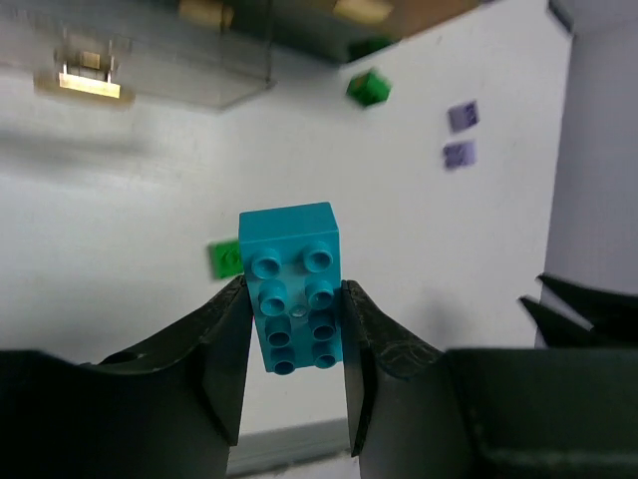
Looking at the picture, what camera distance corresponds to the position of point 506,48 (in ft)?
2.037

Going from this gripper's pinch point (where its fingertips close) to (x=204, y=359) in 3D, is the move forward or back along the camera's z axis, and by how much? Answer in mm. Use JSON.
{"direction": "back", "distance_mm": 69}

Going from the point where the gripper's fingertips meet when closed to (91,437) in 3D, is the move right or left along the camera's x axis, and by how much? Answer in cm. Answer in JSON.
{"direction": "left", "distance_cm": 2.1}

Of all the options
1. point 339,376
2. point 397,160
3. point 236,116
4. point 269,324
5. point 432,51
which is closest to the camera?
point 269,324

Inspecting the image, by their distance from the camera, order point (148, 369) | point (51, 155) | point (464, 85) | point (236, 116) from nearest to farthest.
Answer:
point (148, 369), point (51, 155), point (236, 116), point (464, 85)

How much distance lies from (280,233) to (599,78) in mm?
907

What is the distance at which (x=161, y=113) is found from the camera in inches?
12.33

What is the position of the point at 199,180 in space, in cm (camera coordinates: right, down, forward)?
(-9.6, -5.4, 33.5)

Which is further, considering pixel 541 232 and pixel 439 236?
pixel 541 232

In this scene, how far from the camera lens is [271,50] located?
36.5 cm

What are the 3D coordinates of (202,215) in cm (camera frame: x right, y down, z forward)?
(-9.4, -2.4, 33.7)

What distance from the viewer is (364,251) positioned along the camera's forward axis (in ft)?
1.489

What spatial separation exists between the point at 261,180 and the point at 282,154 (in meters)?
0.035

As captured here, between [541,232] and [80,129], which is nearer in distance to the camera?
[80,129]

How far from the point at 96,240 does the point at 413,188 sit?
36.5cm

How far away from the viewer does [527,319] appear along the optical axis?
27.98 inches

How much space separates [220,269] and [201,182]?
77mm

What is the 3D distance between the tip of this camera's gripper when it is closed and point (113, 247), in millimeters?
208

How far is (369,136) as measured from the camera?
1.478 feet

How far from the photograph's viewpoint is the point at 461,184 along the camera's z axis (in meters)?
0.563

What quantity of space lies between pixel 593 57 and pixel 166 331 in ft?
3.211

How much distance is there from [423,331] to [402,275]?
3.59 inches

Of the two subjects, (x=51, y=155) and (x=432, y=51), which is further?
(x=432, y=51)

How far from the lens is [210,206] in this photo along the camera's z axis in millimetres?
341

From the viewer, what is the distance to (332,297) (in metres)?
0.133

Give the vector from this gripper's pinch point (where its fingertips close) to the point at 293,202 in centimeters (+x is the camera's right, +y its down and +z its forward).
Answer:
(-1.3, -5.8, 24.3)

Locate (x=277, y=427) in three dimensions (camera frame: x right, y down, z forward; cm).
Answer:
(-3.4, 18.6, 39.5)
